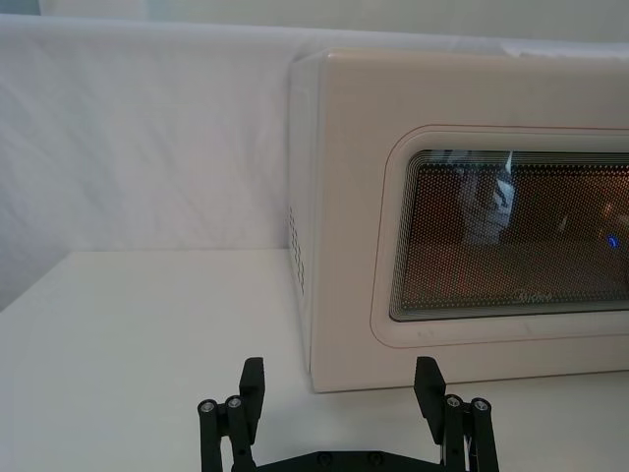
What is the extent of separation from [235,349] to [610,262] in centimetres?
32.7

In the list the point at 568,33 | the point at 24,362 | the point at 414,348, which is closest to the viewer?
the point at 414,348

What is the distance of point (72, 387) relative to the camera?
32.4 centimetres

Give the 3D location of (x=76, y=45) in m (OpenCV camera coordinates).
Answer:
(-0.285, -0.225, 0.455)

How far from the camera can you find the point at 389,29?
58.6 centimetres

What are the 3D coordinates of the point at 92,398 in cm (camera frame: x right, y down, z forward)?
(-18.4, 13.3, 31.6)

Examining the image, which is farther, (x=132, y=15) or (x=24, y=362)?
(x=132, y=15)

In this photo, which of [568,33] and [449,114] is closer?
[449,114]

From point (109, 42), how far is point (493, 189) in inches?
18.12

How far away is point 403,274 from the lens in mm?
274

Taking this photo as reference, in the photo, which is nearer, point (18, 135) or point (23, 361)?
point (23, 361)

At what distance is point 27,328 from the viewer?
38.7 cm

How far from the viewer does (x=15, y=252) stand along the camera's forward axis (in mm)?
544

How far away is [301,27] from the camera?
1.861 ft

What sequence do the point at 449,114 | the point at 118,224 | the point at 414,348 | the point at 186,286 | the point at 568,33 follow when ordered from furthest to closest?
the point at 568,33 > the point at 118,224 > the point at 186,286 > the point at 414,348 > the point at 449,114

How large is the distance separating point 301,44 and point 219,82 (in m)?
0.112

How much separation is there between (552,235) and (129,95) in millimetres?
485

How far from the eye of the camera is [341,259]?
10.12 inches

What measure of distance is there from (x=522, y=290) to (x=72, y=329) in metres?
0.417

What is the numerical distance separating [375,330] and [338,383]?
6.2 cm

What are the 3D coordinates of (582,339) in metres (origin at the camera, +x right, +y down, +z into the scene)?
(0.216, 0.085, 0.316)

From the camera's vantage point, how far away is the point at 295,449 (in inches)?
11.31

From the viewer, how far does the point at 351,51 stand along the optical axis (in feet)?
0.689
